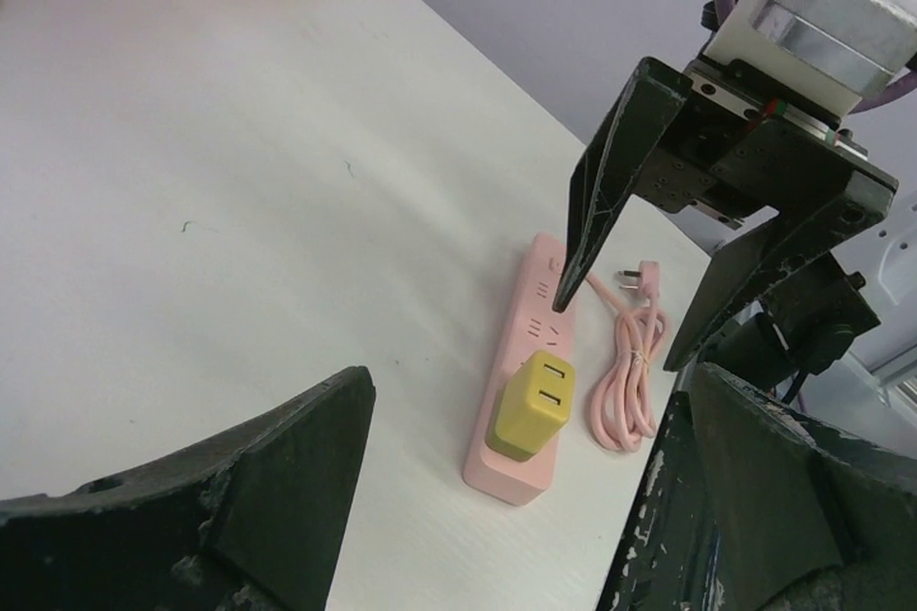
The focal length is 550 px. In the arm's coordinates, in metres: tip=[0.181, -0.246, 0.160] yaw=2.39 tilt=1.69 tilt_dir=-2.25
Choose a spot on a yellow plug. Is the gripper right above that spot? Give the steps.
Yellow plug: at (531, 414)
Spot straight below the gripper: (352, 574)
Gap right in the picture ≈ 0.051 m
Gap up in the picture ≈ 0.063 m
Picture right, in the arm's axes = (cos(yaw), sin(yaw)) = (cos(2.39), sin(2.39)) = (-0.731, 0.683)
Picture up, in the arm's axes = (-sin(yaw), cos(yaw)) = (-0.683, -0.731)
Move = gap right · picture right + gap up · picture up = 0.051 · (-0.731, 0.683) + 0.063 · (-0.683, -0.731) = (-0.080, -0.011) m
New position = tip + move = (0.181, -0.246) + (-0.080, -0.011) = (0.101, -0.257) m
Length of the move = √((-0.080)² + (-0.011)²) = 0.081 m
Lined up (within 0.02 m)? 0.081 ≥ 0.02, so no
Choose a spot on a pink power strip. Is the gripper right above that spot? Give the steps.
Pink power strip: at (539, 330)
Spot straight below the gripper: (352, 574)
Gap right in the picture ≈ 0.078 m
Gap up in the picture ≈ 0.165 m
Picture right, in the arm's axes = (cos(yaw), sin(yaw)) = (cos(2.39), sin(2.39)) = (-0.731, 0.683)
Picture up, in the arm's axes = (-sin(yaw), cos(yaw)) = (-0.683, -0.731)
Move = gap right · picture right + gap up · picture up = 0.078 · (-0.731, 0.683) + 0.165 · (-0.683, -0.731) = (-0.170, -0.067) m
New position = tip + move = (0.181, -0.246) + (-0.170, -0.067) = (0.011, -0.313) m
Length of the move = √((-0.170)² + (-0.067)²) = 0.183 m
Lined up (within 0.02 m)? 0.183 ≥ 0.02, so no
